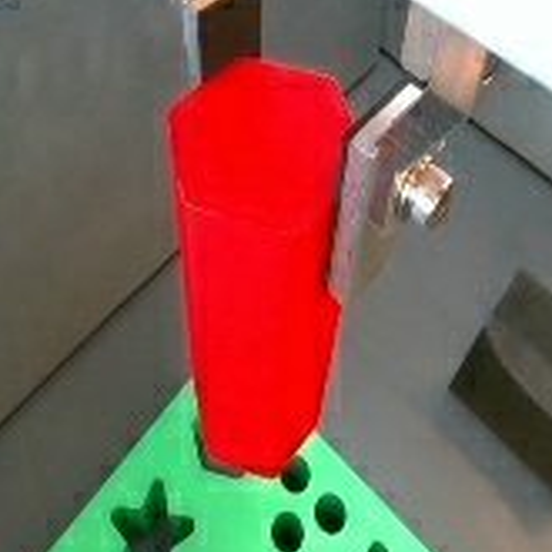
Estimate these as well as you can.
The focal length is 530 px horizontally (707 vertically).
Operator: Which is closer to where the photo was taken from, the point at x=516, y=516 or the point at x=302, y=396?
Robot: the point at x=302, y=396
Operator: Let me know the depth of the point at x=463, y=215.
Robot: about 55.5cm
Operator: Give me the range from the camera to the point at x=269, y=533.
Robot: about 34.2cm
Operator: Can you measure the point at x=463, y=215 to the point at x=302, y=396?
Robot: about 44.4cm
Operator: What's the front-to-back distance from the point at x=352, y=158 to the point at x=456, y=393, relative to the camera?
Robot: about 34.3cm
Operator: Under 95cm from the camera, the point at x=71, y=225? Return a boolean.
Robot: true
Operator: Estimate the distance that separates the point at x=269, y=533 and the point at x=456, y=393.
Robot: about 20.1cm
